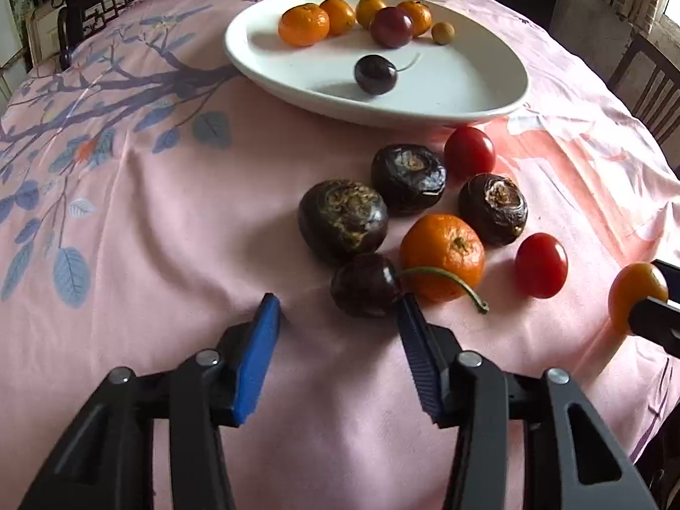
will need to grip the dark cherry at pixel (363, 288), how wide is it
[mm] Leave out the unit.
26
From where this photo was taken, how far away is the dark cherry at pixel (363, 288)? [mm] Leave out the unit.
112
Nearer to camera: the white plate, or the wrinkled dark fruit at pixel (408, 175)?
wrinkled dark fruit
